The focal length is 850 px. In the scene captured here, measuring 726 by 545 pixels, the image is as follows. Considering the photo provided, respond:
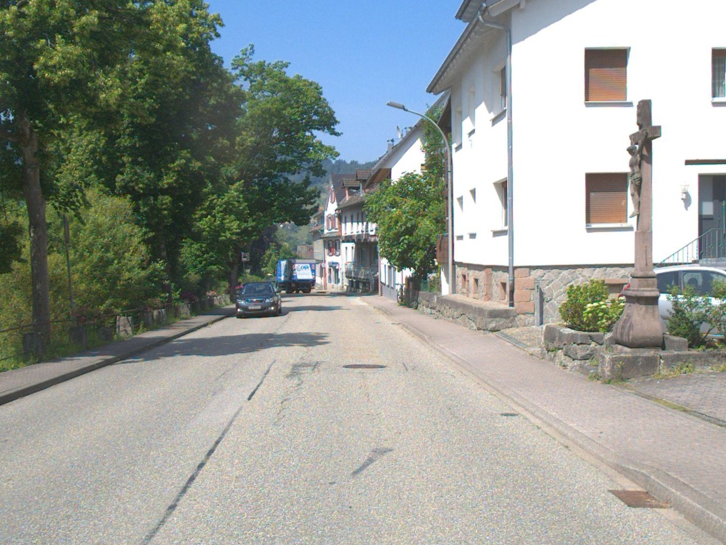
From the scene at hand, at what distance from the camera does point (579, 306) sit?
14.7 metres

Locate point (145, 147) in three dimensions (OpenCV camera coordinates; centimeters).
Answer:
(-872, -477, 3401)

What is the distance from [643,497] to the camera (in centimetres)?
617

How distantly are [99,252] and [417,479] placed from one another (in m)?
20.5

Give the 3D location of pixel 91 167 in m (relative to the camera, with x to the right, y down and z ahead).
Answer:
(-10.55, -3.87, 33.06)

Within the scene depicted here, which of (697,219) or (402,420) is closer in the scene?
(402,420)

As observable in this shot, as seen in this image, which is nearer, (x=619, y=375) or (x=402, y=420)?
(x=402, y=420)

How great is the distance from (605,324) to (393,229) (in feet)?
75.9

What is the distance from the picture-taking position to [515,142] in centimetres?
2112

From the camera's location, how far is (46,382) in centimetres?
1362

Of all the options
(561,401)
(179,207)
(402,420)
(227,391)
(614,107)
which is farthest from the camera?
(179,207)

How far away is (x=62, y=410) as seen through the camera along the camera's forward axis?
35.9 ft

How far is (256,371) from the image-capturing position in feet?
47.9

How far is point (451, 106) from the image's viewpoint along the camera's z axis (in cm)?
3119

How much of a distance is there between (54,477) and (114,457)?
709 mm

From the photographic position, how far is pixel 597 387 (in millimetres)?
11635

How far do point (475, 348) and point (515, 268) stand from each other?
144 inches

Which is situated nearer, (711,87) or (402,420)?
(402,420)

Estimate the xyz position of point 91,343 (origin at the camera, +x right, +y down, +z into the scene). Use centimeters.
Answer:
(-666, 167, 2082)

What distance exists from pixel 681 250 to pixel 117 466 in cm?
1695

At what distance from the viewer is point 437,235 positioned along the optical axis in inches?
1407

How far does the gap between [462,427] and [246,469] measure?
116 inches

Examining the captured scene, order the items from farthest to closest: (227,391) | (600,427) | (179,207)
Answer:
(179,207), (227,391), (600,427)
